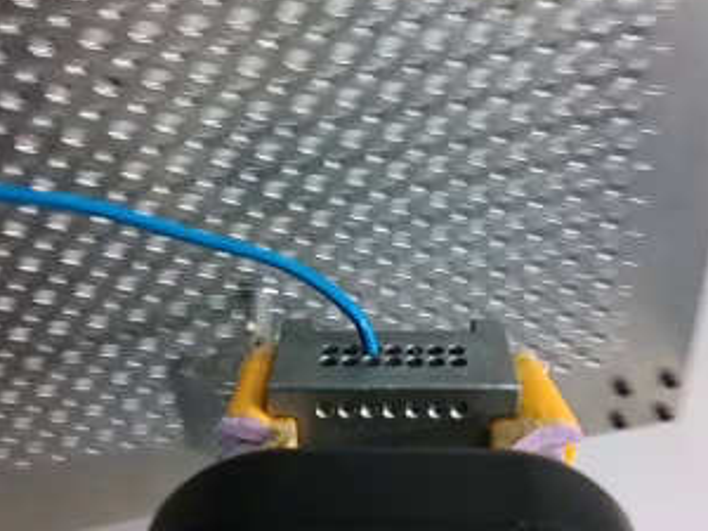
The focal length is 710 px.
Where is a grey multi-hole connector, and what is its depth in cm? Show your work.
Pixel: (418, 395)
Endpoints: (270, 383), (518, 383)
Size in the image = 518 - 270 = 248 px
Real size ≈ 3.9 cm
Depth = focal length × real size / size in the image = 710 × 3.9 / 248 = 11.2 cm
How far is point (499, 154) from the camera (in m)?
0.34
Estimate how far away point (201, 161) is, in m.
0.32
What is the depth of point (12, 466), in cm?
40.6
